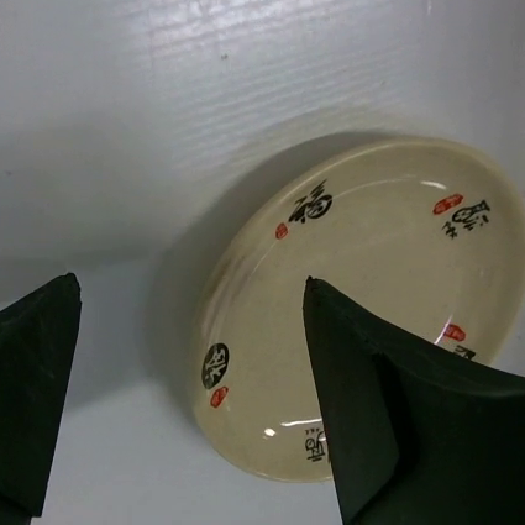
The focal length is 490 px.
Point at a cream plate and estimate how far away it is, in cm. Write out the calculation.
Pixel: (410, 222)
Edge pixels: (195, 413), (510, 186)
Size in the image = √((510 − 195)² + (413 − 186)²) = 388 px
Physical size ≈ 15.2 cm
Distance = focal length × physical size / size in the image = 490 × 15.2 / 388 = 19.2 cm
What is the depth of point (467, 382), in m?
0.067
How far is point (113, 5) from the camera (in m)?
0.129
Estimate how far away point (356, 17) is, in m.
0.153
